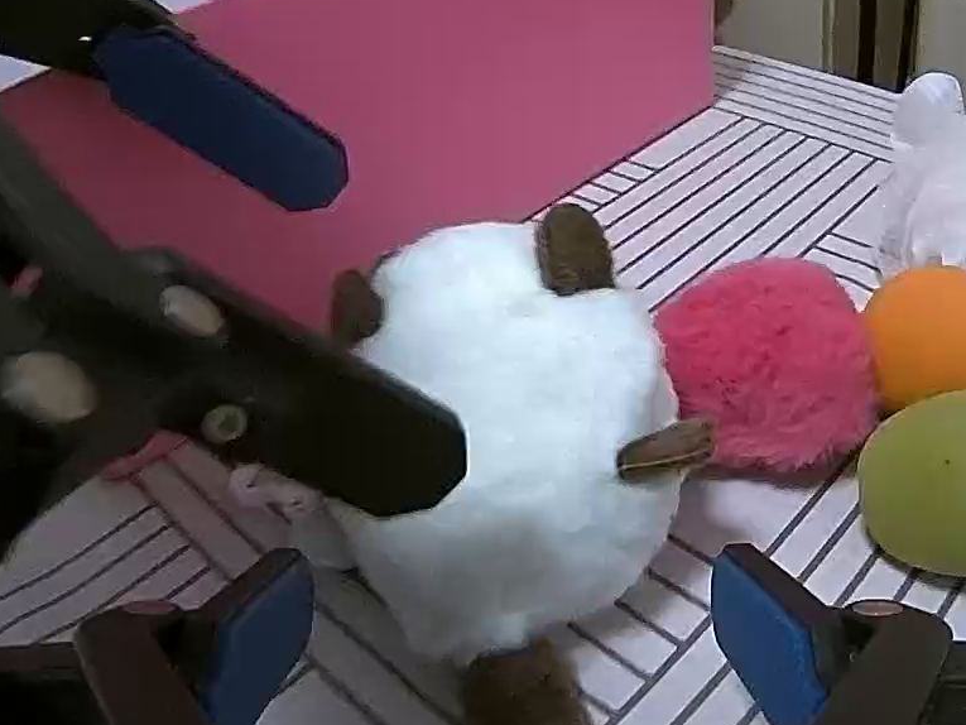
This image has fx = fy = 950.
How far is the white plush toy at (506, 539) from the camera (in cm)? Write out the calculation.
Physical span ≈ 6.6 cm
Opposite edges: (388, 603), (708, 431)
Span in the image = √((708 - 388)² + (603 - 431)²) = 363 px
Distance from the camera = focal length × physical span / span in the image = 950 × 6.6 / 363 = 17.3 cm
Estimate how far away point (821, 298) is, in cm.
20.8
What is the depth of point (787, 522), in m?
0.206
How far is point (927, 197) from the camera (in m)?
0.258
